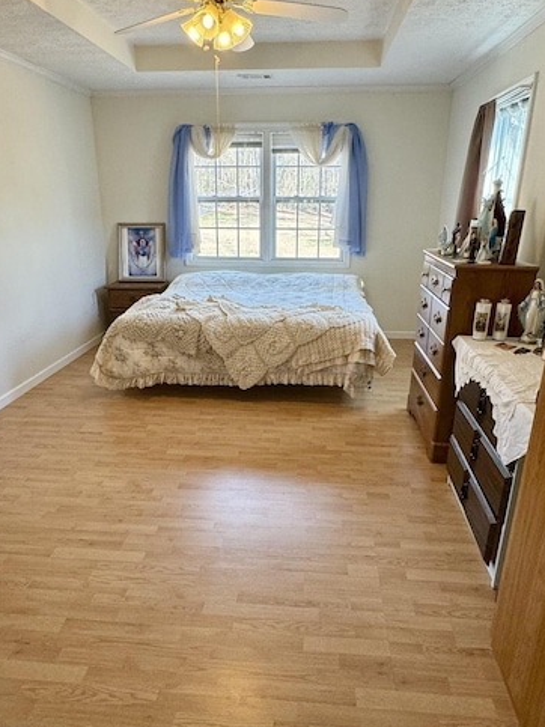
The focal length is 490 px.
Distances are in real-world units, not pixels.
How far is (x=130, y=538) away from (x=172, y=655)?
68 centimetres

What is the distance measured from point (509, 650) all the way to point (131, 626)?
1253 mm

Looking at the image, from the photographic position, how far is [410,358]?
4.73m

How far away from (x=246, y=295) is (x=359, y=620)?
2961mm

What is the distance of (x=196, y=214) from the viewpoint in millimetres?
5333

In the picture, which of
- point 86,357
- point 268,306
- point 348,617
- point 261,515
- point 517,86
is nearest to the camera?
point 348,617

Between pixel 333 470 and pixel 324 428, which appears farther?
pixel 324 428

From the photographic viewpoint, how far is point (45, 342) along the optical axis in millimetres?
4228

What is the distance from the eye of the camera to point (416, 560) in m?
2.05

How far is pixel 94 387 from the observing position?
13.1 feet

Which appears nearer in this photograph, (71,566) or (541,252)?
(71,566)

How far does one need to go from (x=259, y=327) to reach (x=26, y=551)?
2.05 metres

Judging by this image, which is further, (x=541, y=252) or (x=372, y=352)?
(x=372, y=352)

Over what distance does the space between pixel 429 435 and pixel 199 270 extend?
342 centimetres

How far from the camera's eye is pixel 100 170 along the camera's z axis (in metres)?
5.24

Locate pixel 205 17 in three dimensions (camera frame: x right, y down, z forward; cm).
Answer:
(-33, -170, 247)

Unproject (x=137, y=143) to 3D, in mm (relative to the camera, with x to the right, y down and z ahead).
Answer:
(-1402, -2266, 5137)

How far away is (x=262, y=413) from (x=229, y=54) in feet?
9.90

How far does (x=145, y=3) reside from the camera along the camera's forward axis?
3287 millimetres

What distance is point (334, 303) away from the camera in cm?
396

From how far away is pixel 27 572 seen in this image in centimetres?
197

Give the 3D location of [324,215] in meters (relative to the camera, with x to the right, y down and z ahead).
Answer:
(0.55, -1.56, 5.28)

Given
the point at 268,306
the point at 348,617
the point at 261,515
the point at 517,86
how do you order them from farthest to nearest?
1. the point at 268,306
2. the point at 517,86
3. the point at 261,515
4. the point at 348,617
